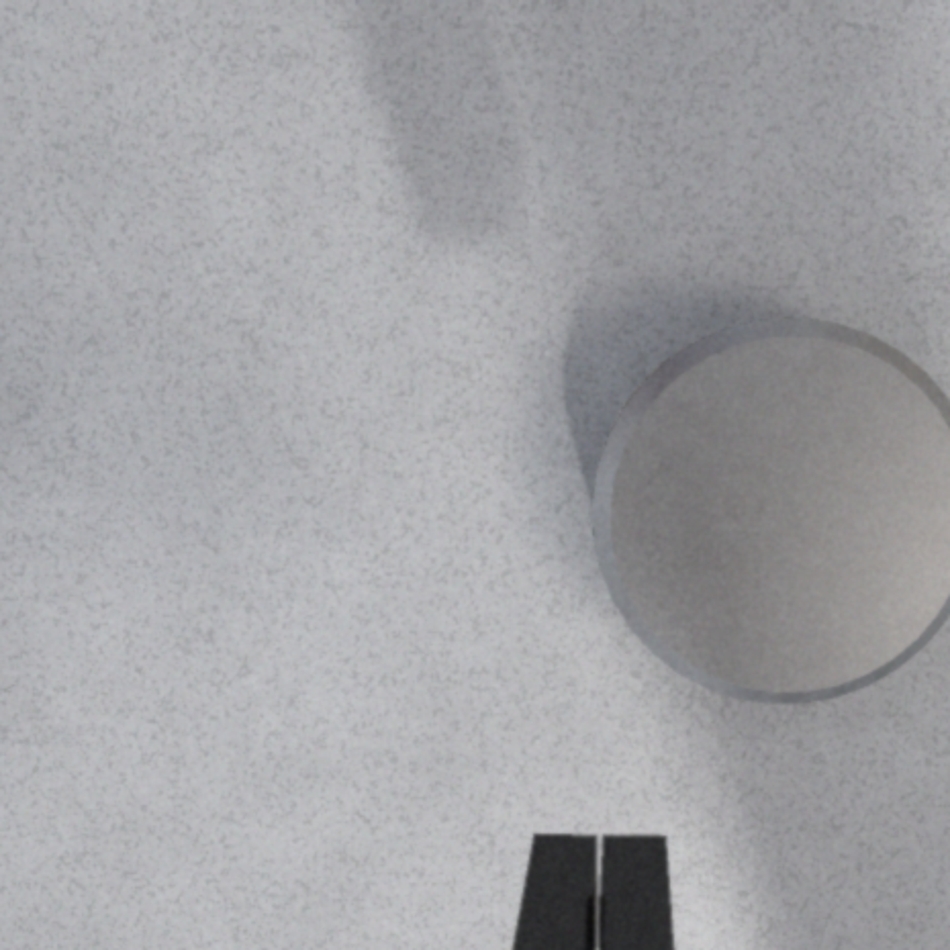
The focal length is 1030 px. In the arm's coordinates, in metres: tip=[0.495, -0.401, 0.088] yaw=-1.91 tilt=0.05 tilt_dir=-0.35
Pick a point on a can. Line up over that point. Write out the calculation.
Can: pixel (787, 511)
Going straight down, the gripper lands at: (612, 665)
Error right in the image: about 0.038 m
Error up in the image: about 0.044 m
Image right, in the arm's axes = (cos(yaw), sin(yaw)) = (cos(-1.91), sin(-1.91)) = (-0.333, -0.943)
Image up, in the arm's axes = (-sin(yaw), cos(yaw)) = (0.943, -0.333)
Move = error right * image right + error up * image up = 0.038 * (-0.333, -0.943) + 0.044 * (0.943, -0.333) = (0.029, -0.050) m
New position = tip + move = (0.495, -0.401) + (0.029, -0.050) = (0.524, -0.451) m
Distance to move = sqrt(0.029^2 + (-0.050)^2) = 0.058 m
Already lined up (within 0.02 m)? 0.058 >= 0.02, so no
